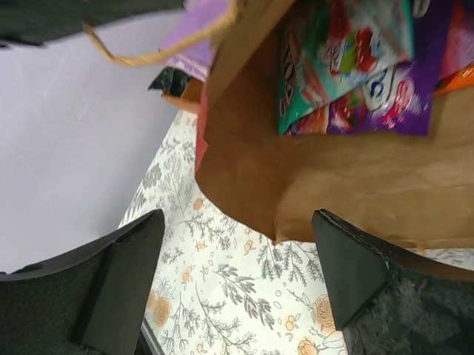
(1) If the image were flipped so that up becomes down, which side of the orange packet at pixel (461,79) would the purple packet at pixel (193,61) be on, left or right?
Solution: Left.
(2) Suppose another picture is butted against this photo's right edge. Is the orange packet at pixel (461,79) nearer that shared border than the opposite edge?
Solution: Yes.
